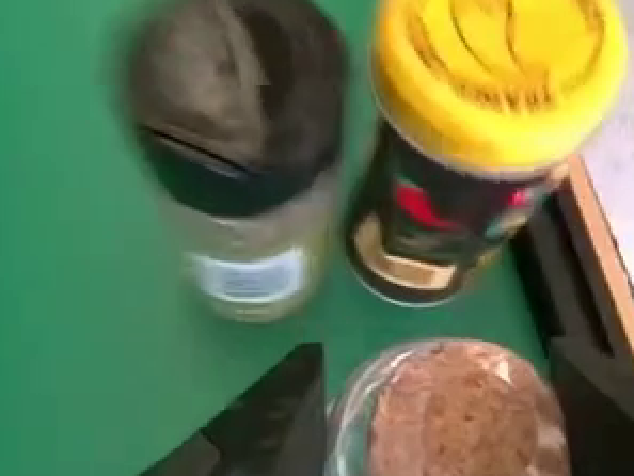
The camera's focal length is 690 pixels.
For the yellow-lidded jar at pixel (498,28) versus the brown-lidded jar at pixel (453,468), closer to the camera is the brown-lidded jar.
The distance separating the yellow-lidded jar at pixel (498,28) and the spot at (148,378) is roughly 146mm.
The brown-lidded jar at pixel (453,468) lies at a distance from the spot at (33,50) of about 230mm.
The range from the camera to the spot at (33,50) is 259mm.
From the camera's viewpoint, the closer of the spot at (37,48) and the spot at (594,5) is the spot at (594,5).
The spot at (161,28) appears at a camera distance of 136mm.
